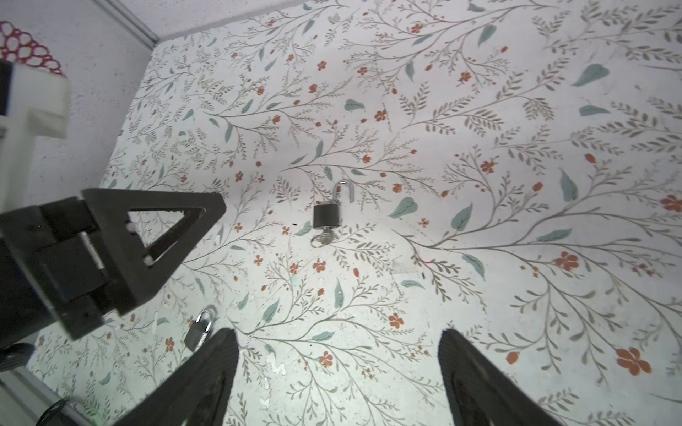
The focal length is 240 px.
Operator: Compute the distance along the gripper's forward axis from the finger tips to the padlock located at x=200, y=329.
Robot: 15.8 cm
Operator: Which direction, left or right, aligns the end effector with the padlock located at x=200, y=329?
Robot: left
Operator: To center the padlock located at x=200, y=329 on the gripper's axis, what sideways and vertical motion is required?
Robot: left: 18.4 cm, down: 19.4 cm
